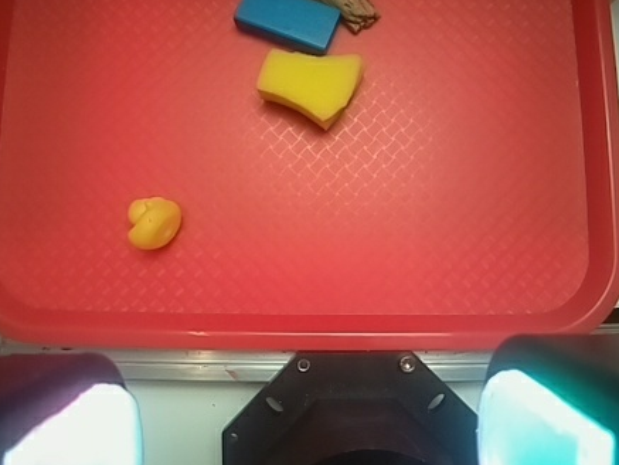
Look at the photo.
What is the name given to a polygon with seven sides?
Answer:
A heptagon
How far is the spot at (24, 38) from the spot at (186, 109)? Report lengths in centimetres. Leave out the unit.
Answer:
12.5
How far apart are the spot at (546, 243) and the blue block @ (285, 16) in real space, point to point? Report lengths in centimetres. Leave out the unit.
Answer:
21.3
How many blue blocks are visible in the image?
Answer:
There is one blue block visible.
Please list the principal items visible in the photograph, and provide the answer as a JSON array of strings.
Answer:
["red tray", "blue block", "yellow sponge", "yellow rubber duck", "brown bundled object", "black gripper parts"]
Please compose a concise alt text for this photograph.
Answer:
A robot's wrist camera looks down on a red tray holding several small objects, some of them yellow.
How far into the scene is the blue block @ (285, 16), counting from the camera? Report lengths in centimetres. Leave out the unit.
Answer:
28.0
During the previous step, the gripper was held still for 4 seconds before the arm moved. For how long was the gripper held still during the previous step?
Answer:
4 seconds
